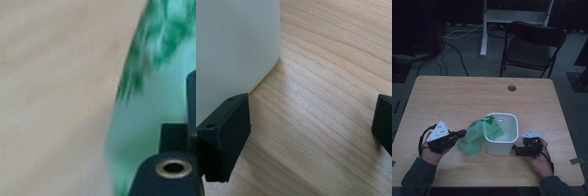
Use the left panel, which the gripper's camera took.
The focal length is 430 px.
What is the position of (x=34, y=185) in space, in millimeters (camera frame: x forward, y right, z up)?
(270, -36, -52)

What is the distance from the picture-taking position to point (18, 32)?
40.6 cm

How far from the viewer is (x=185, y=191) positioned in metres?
0.07

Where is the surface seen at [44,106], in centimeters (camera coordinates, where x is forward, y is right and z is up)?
(32.4, -3.7, -0.6)

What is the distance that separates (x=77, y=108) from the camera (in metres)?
0.32

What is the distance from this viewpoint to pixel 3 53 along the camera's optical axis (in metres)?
0.38

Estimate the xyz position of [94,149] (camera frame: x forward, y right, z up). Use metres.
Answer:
(0.285, 0.000, -0.034)

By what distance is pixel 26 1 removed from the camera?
45.1 centimetres

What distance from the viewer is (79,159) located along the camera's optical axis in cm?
28.1

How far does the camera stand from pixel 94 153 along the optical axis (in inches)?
11.16

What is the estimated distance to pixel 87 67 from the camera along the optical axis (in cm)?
35.4

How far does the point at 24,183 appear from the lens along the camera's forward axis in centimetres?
27.3
